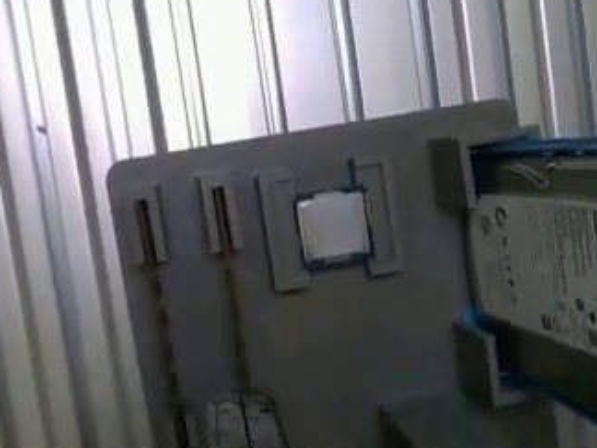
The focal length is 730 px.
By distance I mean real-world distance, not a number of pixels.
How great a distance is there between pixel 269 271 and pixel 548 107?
167 mm

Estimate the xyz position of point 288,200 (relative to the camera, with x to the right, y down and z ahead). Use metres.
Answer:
(-0.006, -0.012, 0.355)

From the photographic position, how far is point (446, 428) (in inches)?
13.56

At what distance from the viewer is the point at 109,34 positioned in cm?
35.0

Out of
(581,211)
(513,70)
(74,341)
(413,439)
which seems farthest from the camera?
(513,70)

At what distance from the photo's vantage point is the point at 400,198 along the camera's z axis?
373 mm

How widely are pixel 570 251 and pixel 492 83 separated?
125mm

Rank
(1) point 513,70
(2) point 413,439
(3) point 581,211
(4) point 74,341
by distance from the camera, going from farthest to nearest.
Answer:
(1) point 513,70 > (4) point 74,341 > (2) point 413,439 > (3) point 581,211

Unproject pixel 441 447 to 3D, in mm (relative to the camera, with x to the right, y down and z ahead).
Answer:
(60, 95, 324)

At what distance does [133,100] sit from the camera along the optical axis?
1.162 feet

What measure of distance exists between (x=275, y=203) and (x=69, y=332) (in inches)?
4.86

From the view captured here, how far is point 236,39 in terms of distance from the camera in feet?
1.184

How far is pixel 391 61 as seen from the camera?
37.6cm

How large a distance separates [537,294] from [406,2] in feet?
0.514

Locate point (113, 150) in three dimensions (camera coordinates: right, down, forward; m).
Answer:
(-0.092, -0.037, 0.354)

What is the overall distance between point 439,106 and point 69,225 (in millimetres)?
196

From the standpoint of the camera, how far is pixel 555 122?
39.4 centimetres

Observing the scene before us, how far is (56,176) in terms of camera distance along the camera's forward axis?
35.0 centimetres

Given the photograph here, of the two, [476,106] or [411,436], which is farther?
[476,106]

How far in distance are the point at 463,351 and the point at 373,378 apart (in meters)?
0.047

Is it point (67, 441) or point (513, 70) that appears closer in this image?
point (67, 441)

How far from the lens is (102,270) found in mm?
358

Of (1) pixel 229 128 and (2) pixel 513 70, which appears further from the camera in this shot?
(2) pixel 513 70
